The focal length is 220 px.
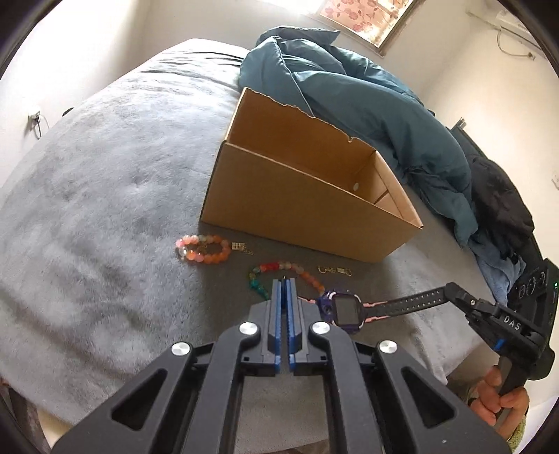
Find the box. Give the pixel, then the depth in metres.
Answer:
(304, 195), 0.218 metres

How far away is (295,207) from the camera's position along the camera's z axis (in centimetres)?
23.4

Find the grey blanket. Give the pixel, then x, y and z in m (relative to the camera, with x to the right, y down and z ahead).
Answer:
(104, 209), at (-0.204, -0.031, 0.189)

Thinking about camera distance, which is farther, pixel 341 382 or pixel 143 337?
pixel 143 337

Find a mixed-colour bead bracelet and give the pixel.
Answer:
(279, 274)

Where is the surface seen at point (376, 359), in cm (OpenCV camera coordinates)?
(3.5, 4.4, 6.3)

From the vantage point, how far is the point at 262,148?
396mm

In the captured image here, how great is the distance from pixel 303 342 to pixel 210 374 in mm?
37

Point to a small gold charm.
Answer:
(239,246)

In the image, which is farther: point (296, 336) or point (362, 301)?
point (362, 301)

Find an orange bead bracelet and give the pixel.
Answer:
[202,248]

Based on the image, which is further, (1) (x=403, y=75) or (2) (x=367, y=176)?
(1) (x=403, y=75)

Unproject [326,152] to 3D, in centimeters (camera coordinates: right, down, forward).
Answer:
(9.5, -17.2, 41.0)

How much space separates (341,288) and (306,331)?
8.93 inches

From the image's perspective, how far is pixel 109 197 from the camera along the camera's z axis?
200 mm

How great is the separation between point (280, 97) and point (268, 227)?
42.3 cm

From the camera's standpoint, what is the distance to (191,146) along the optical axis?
314 mm

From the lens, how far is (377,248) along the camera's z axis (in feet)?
1.025

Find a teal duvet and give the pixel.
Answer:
[349, 87]

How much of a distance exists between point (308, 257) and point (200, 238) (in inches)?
5.79

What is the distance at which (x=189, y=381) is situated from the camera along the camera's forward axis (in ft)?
0.180

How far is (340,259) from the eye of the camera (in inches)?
12.75

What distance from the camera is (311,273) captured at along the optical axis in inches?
11.18
